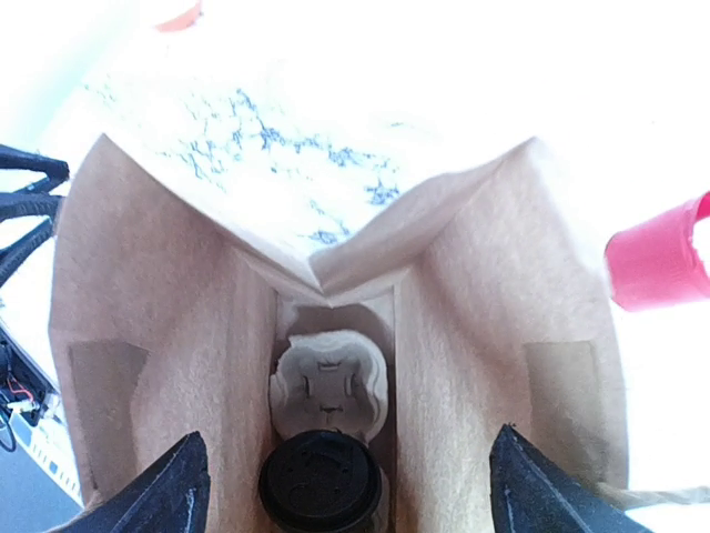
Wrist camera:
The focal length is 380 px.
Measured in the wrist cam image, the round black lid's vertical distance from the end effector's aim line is 5.7 inches down.
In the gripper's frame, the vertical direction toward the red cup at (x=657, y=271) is down.
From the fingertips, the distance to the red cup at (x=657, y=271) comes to 14.8 inches.
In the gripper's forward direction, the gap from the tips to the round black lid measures 3.2 inches.
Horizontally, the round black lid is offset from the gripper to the left.
